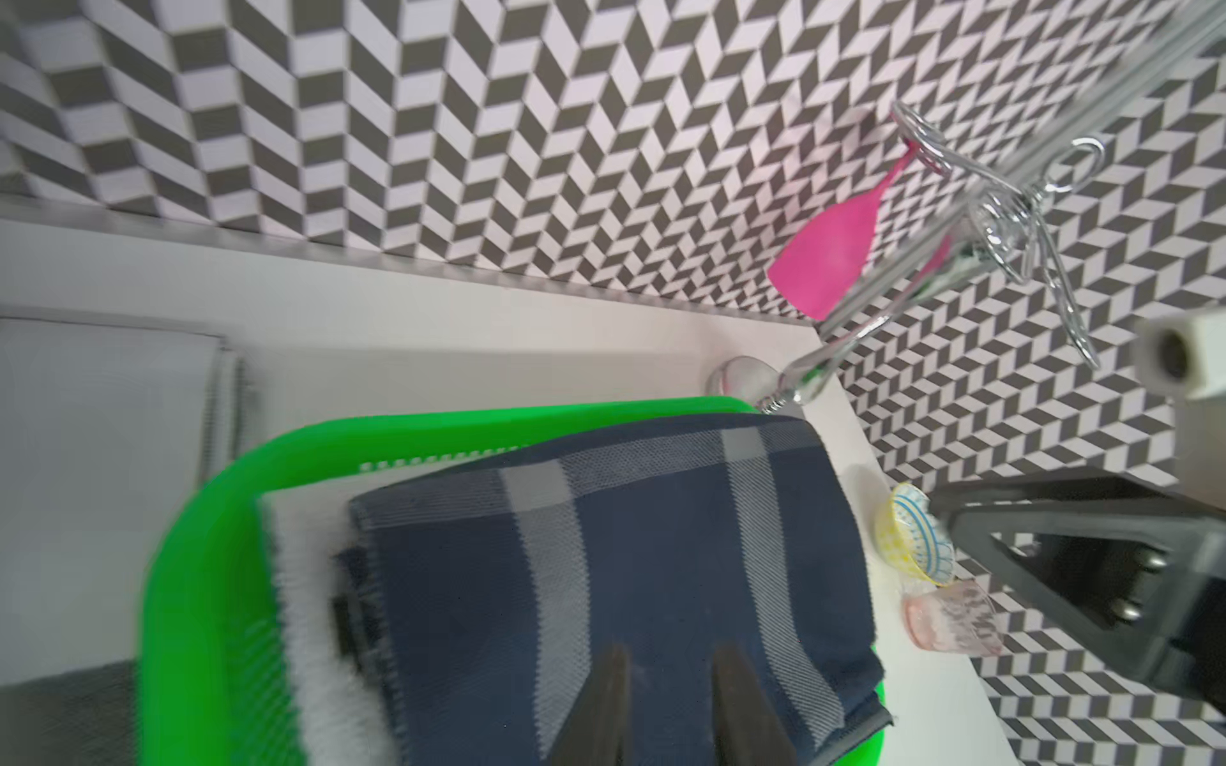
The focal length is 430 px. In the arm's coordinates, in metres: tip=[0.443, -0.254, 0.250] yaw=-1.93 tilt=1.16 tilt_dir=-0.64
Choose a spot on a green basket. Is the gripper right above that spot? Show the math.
Green basket: pixel (214, 692)
Going straight down, the gripper lands at: (492, 668)
Gap right in the image ≈ -0.084 m
Gap up in the image ≈ -0.008 m
Image right, in the arm's axes = (cos(yaw), sin(yaw)) = (cos(-1.93), sin(-1.93)) = (-0.352, -0.936)
Image up, in the arm's axes = (-sin(yaw), cos(yaw)) = (0.936, -0.352)
Move = gap right * image right + gap up * image up = -0.084 * (-0.352, -0.936) + (-0.008) * (0.936, -0.352) = (0.022, 0.081) m
Goal = tip + move = (0.443, -0.254) + (0.022, 0.081) = (0.465, -0.173) m
Distance to move = sqrt(0.022^2 + 0.081^2) = 0.084 m
Lined up (within 0.02 m)? 0.084 >= 0.02, so no
